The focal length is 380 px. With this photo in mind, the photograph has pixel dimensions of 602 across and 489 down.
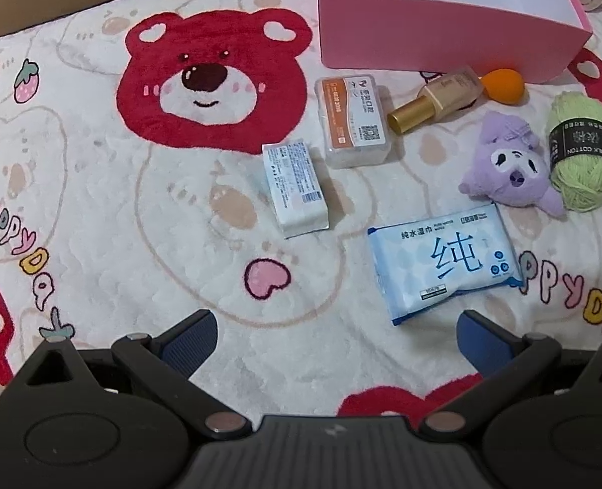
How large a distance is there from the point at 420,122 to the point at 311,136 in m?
0.091

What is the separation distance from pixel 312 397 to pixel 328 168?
0.176 metres

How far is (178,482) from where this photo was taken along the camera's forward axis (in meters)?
0.047

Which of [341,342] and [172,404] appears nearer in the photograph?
[172,404]

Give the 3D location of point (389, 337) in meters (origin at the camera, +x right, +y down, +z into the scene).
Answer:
(0.064, 0.069, 0.267)

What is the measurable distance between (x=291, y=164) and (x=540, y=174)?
197mm

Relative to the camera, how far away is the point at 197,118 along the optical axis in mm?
315

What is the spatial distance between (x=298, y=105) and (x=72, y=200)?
0.235 m

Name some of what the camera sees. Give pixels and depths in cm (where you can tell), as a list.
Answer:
- orange-labelled box (355, 122): 26.8 cm
- white packet (297, 188): 26.9 cm
- blue wipes pack (442, 263)

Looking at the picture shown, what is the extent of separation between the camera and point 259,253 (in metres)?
0.289

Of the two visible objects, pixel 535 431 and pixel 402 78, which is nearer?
pixel 535 431

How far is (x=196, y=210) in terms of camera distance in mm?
302

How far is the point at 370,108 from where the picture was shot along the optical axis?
0.269m

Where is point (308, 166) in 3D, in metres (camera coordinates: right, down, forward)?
(0.005, -0.057, 0.273)

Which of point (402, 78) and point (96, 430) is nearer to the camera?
point (96, 430)

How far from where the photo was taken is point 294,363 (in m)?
0.269

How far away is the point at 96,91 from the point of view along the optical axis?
0.339 metres

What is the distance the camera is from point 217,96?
319 mm
